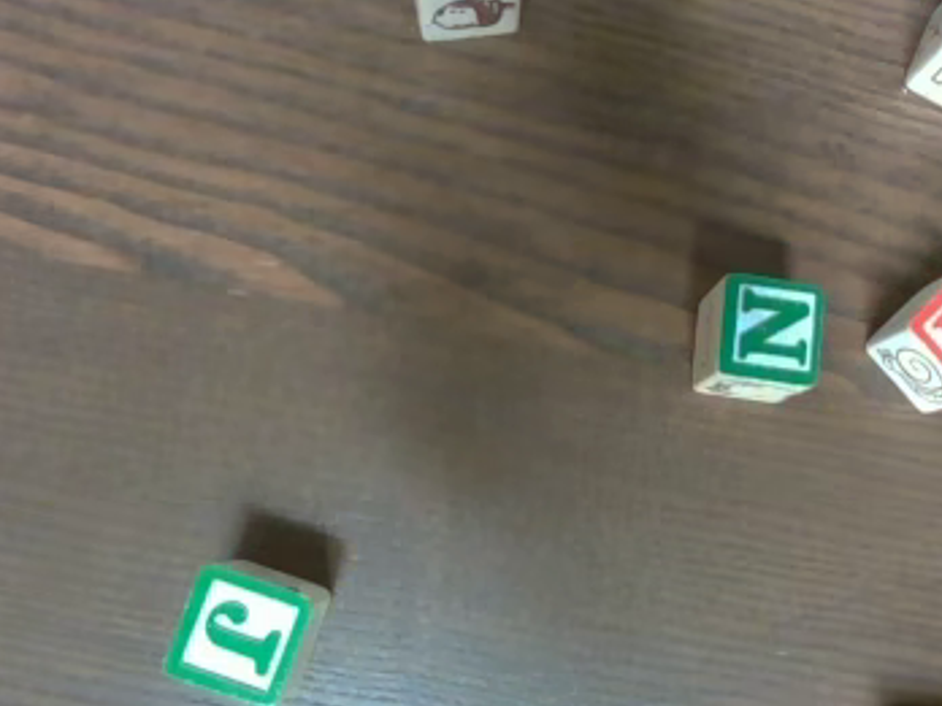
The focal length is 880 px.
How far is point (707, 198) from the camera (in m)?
0.276
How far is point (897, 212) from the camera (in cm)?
28.3
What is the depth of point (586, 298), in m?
0.270
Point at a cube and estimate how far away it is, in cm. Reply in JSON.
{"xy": [764, 315], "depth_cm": 24.4}
